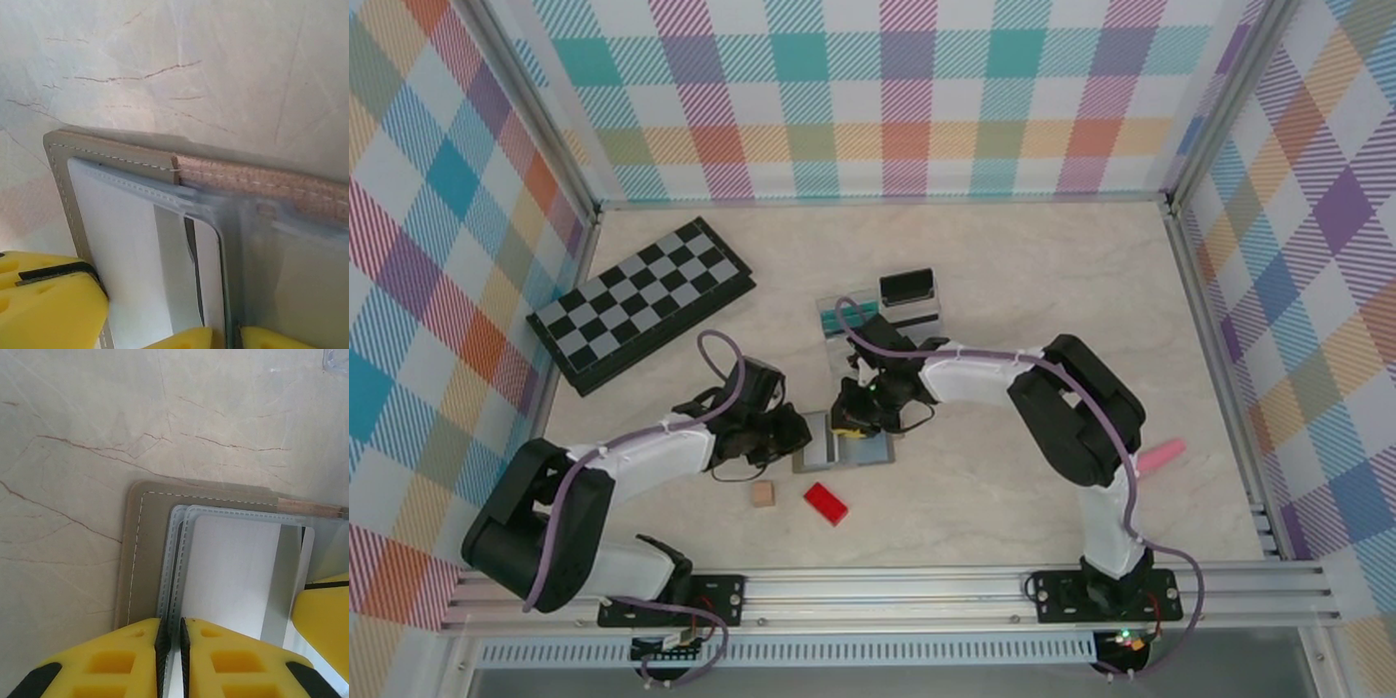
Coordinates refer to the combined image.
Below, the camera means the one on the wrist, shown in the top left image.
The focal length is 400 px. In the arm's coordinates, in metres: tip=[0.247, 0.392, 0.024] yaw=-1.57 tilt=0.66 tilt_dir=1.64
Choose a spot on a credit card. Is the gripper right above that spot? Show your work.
Credit card: at (136, 255)
Going straight down, the gripper lands at: (225, 347)
Gap right in the image ≈ -0.034 m
Gap up in the image ≈ 0.007 m
Image right, in the arm's axes = (cos(yaw), sin(yaw)) = (cos(-1.57), sin(-1.57)) = (0.001, -1.000)
Image up, in the arm's axes = (-sin(yaw), cos(yaw)) = (1.000, 0.001)
Move = gap right · image right + gap up · image up = -0.034 · (0.001, -1.000) + 0.007 · (1.000, 0.001) = (0.007, 0.034) m
Target = tip + move = (0.247, 0.392) + (0.007, 0.034) = (0.254, 0.426) m
Length of the move = √(0.007² + 0.034²) = 0.035 m
Lined up (within 0.02 m)? 0.035 ≥ 0.02, so no
